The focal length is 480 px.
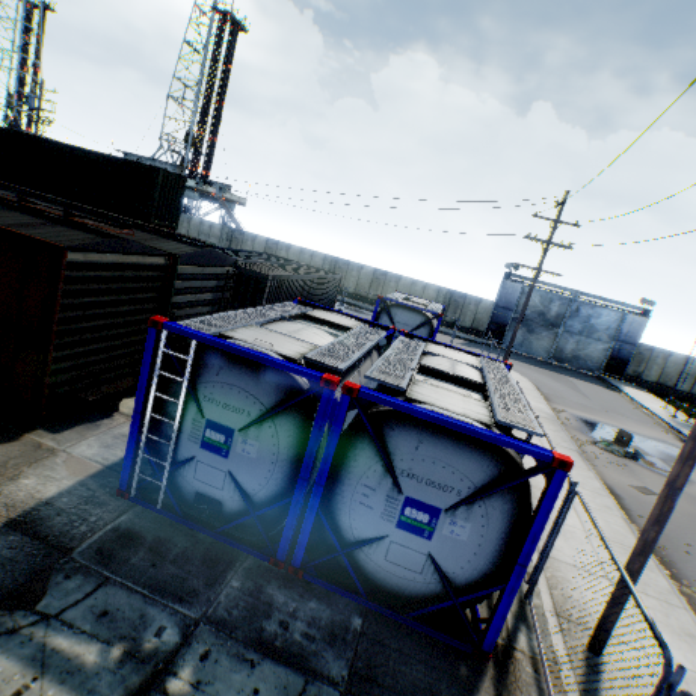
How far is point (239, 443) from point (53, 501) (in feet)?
9.81

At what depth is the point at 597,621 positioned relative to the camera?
24.6 feet

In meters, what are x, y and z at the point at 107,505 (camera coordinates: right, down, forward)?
(-3.77, 2.46, 7.26)

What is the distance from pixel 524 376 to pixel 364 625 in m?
27.4

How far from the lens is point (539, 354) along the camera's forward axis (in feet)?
141

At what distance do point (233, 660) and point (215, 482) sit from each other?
2.45 metres

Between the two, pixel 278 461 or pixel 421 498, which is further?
pixel 278 461

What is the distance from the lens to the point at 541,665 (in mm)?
6872

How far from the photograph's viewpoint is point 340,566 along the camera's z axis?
7174 millimetres

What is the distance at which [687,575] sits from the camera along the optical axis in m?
11.3

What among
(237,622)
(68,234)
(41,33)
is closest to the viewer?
(237,622)

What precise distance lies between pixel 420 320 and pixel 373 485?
50.9ft

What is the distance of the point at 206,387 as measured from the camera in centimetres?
702

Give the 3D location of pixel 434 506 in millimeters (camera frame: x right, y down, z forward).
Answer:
(1113, 2104, 6461)

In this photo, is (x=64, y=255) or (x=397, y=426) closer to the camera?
(x=397, y=426)

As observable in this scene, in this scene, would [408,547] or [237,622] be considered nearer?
[237,622]

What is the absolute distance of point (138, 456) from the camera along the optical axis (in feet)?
24.8

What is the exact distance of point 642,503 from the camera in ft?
49.4

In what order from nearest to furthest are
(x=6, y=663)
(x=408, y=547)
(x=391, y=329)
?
(x=6, y=663)
(x=408, y=547)
(x=391, y=329)

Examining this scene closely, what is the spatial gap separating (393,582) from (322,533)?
1.20m

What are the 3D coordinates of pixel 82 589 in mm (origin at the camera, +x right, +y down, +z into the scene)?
(-3255, 2955, 5639)

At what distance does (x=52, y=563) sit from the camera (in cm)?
586

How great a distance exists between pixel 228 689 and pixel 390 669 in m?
2.04
